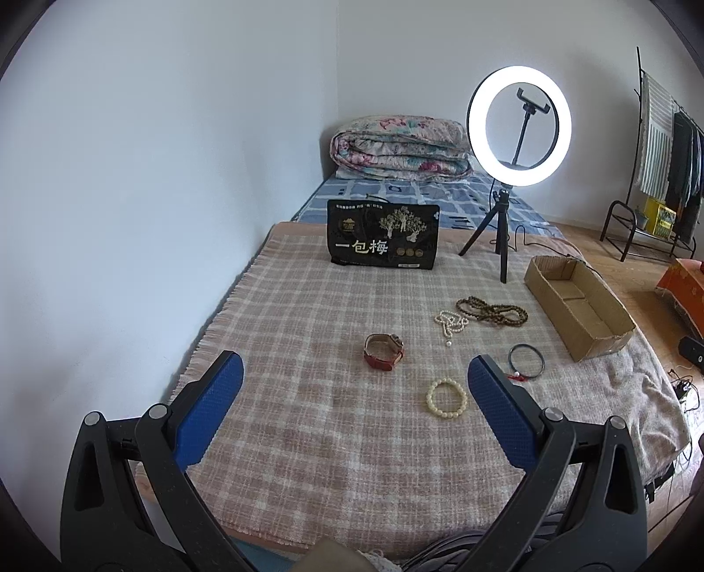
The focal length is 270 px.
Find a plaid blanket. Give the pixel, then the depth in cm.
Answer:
[307,317], 46.3 cm

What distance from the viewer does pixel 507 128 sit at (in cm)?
141.6

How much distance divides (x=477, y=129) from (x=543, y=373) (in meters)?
0.433

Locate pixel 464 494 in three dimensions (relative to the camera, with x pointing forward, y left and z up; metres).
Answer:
(0.214, -0.127, -0.246)

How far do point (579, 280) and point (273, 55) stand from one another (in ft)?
3.280

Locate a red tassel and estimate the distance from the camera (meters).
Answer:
[518, 377], 0.337 meters

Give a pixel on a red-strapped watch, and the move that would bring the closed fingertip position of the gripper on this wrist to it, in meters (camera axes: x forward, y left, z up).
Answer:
[384,352], offset (0.272, -0.049, -0.079)

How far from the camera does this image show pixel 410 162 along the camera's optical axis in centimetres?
122.5

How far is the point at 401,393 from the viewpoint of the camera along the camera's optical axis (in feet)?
1.121

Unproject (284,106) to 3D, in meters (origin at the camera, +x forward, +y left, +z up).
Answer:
(0.700, 0.212, 0.527)

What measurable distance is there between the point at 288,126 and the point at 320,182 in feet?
1.701

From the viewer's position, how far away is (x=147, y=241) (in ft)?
0.976

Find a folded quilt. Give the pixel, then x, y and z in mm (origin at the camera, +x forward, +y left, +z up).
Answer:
(400,147), at (1188, -230, 627)

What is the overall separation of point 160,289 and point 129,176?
173 millimetres

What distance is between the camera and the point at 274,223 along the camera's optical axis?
76.6 cm

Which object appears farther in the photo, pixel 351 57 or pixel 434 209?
pixel 351 57

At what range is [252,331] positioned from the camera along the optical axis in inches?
17.16

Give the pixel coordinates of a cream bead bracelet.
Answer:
(445, 394)

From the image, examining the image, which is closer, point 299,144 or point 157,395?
point 157,395

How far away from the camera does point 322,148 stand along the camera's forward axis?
4.036 ft

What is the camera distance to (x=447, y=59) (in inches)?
47.36

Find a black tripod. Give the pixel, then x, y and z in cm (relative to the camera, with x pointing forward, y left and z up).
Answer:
(502, 221), at (52.7, -33.2, 12.3)
